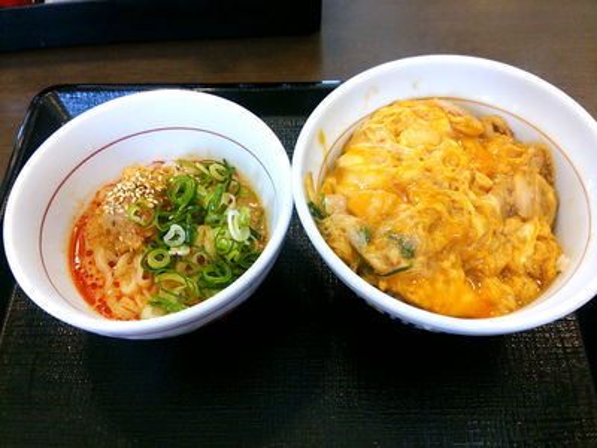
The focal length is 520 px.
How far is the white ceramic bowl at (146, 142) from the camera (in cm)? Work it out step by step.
Endpoints: (5, 213), (292, 213)
Physical size ≈ 16.1 cm
Size in the image = 292 − 5 = 287 px
Depth = focal length × physical size ÷ size in the image = 520 × 16.1 ÷ 287 = 29.2 cm
